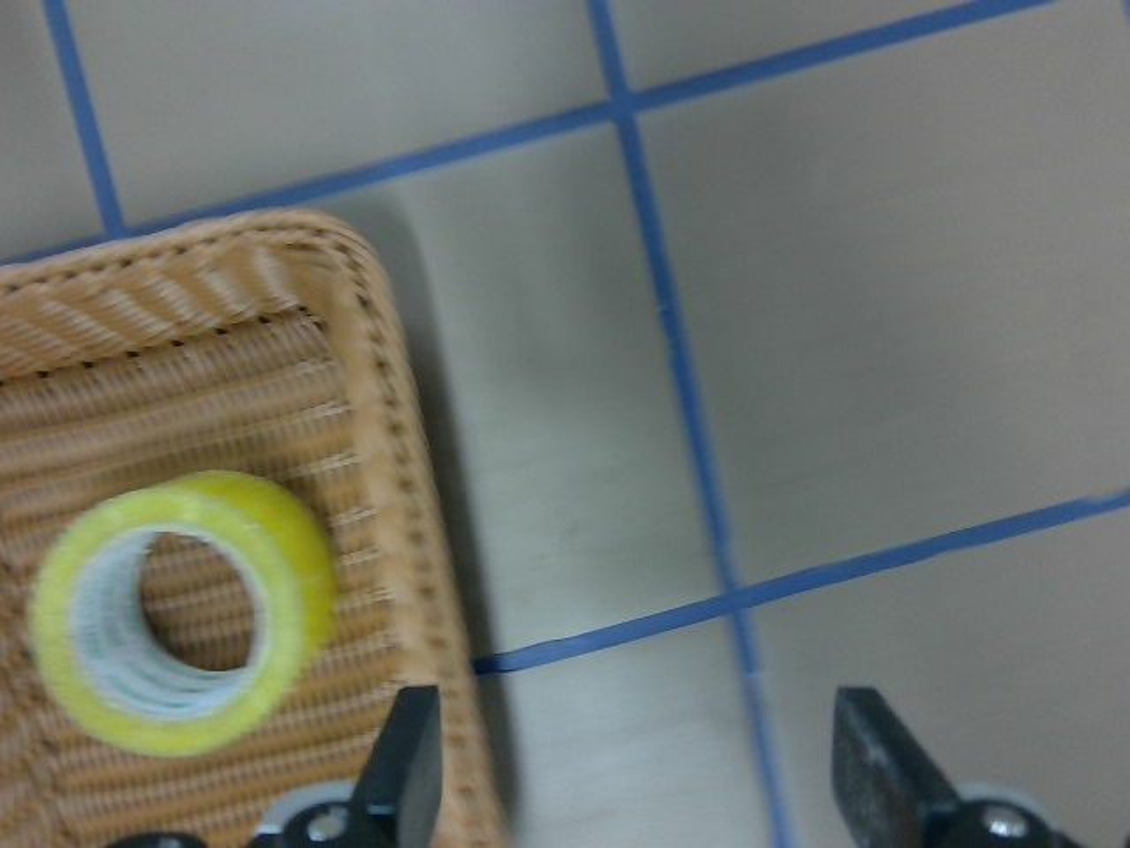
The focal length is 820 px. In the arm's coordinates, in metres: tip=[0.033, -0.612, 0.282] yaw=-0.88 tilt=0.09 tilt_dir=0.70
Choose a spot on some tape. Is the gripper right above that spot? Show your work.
Tape: at (138, 698)
Spot straight below the gripper: (600, 531)
Gap right in the picture ≈ -0.200 m
Gap up in the picture ≈ -0.059 m
Picture right, in the arm's axes = (cos(yaw), sin(yaw)) = (cos(-0.88), sin(-0.88)) = (0.637, -0.771)
Picture up, in the arm's axes = (-sin(yaw), cos(yaw)) = (0.771, 0.637)
Move = gap right · picture right + gap up · picture up = -0.200 · (0.637, -0.771) + (-0.059) · (0.771, 0.637) = (-0.173, 0.117) m
Target = tip + move = (0.033, -0.612) + (-0.173, 0.117) = (-0.140, -0.495) m
Length of the move = √((-0.173)² + 0.117²) = 0.209 m
Lined up (within 0.02 m)? 0.209 ≥ 0.02, so no
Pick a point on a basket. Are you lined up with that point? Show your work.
Basket: at (233, 343)
Spot straight below the gripper: (600, 531)
Gap right in the picture ≈ -0.172 m
Gap up in the picture ≈ 0.095 m
Picture right, in the arm's axes = (cos(yaw), sin(yaw)) = (cos(-0.88), sin(-0.88)) = (0.637, -0.771)
Picture up, in the arm's axes = (-sin(yaw), cos(yaw)) = (0.771, 0.637)
Move = gap right · picture right + gap up · picture up = -0.172 · (0.637, -0.771) + 0.095 · (0.771, 0.637) = (-0.036, 0.193) m
Target = tip + move = (0.033, -0.612) + (-0.036, 0.193) = (-0.003, -0.419) m
Length of the move = √((-0.036)² + 0.193²) = 0.196 m
Lined up (within 0.02 m)? 0.196 ≥ 0.02, so no
